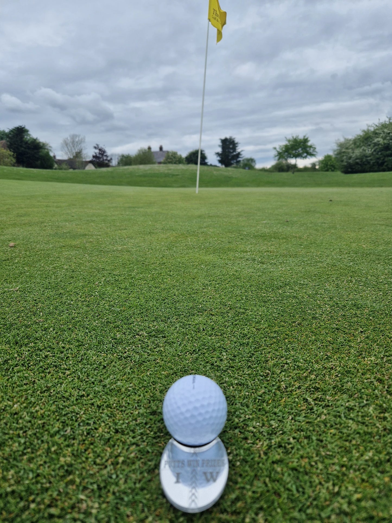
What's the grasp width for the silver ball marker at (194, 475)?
3.8 centimetres.
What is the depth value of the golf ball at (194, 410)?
18.9 centimetres.
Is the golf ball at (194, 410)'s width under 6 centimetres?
Yes.
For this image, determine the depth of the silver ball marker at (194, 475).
18.0 centimetres.
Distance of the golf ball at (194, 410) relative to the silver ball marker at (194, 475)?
3.2 centimetres.
